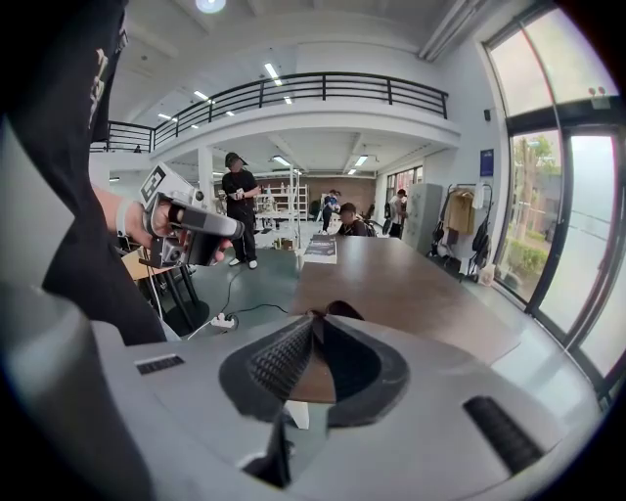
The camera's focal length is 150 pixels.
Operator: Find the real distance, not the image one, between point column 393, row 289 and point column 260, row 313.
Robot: Just about 134.2 cm.
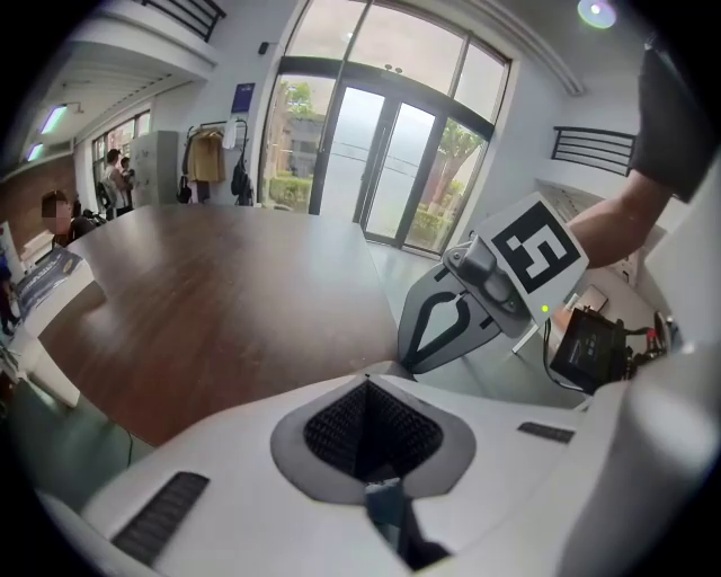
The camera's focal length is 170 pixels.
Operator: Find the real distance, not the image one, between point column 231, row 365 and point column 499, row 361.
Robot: Just about 192.1 cm.
